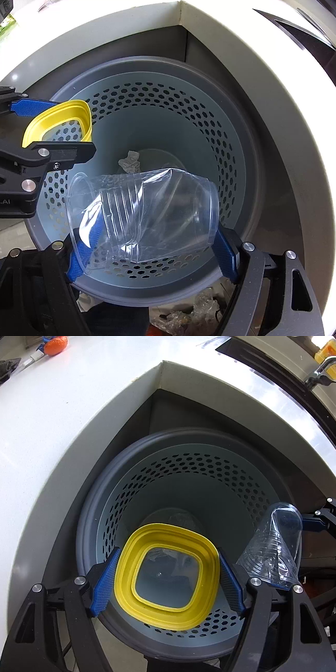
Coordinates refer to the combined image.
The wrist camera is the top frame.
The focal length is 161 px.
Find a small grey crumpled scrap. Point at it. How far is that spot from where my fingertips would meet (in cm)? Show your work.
Where the fingertips would meet: pixel (154, 219), depth ≈ 12.9 cm
Small grey crumpled scrap: pixel (130, 162), depth ≈ 36.0 cm
Ahead = object depth - fingertip depth = 36.0 - 12.9 = 23.1 cm
Right of the fingertips ≈ -5.3 cm
Down from the fingertips ≈ -6.4 cm
Straight-line distance = sqrt(ahead^2 + right^2 + down^2) = sqrt(23.1^2 + (-5.3)^2 + (-6.4)^2) = 24.5 cm
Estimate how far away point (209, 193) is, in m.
0.09
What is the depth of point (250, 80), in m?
0.09
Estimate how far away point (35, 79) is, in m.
0.12
